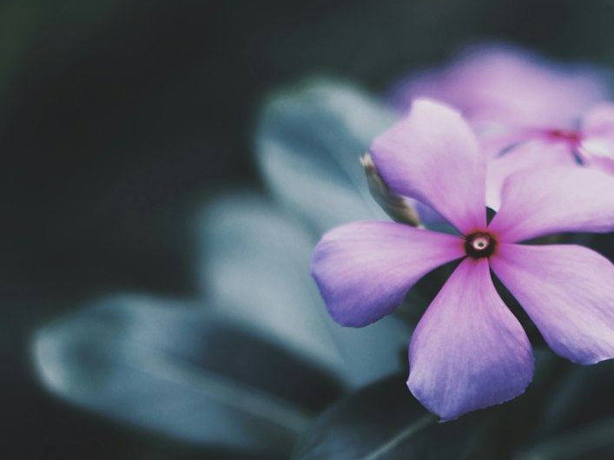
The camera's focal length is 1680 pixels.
From the lens, the purple flower seen at (480, 250) is about 0.211 meters away.
In the real scene, pixel (260, 253) and the purple flower seen at (480, 250) are separated by 0.081 meters, point to point.
Of pixel (260, 253) and the flower petal seen at (469, 346), the shallower in depth is the flower petal seen at (469, 346).
The image puts pixel (607, 147) at a depth of 0.227 meters.
